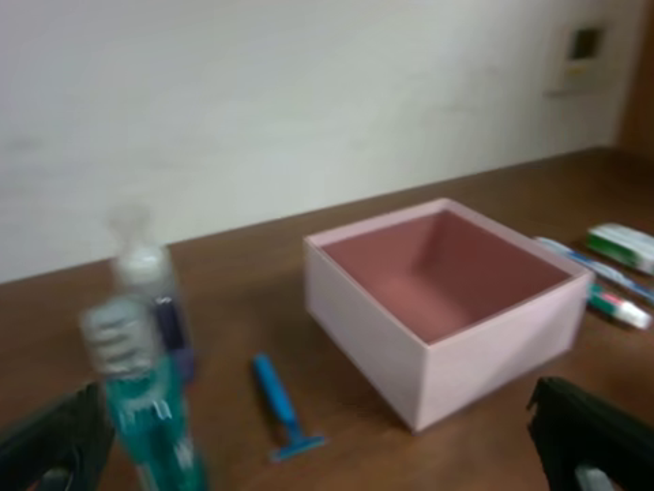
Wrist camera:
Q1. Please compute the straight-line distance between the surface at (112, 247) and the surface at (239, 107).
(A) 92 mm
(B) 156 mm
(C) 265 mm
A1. (C) 265 mm

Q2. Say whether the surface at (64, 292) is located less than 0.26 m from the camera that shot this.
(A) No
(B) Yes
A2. (A) No

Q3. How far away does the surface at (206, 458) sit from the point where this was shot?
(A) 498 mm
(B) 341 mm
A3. (B) 341 mm

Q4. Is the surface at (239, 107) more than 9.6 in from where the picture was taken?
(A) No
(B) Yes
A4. (B) Yes

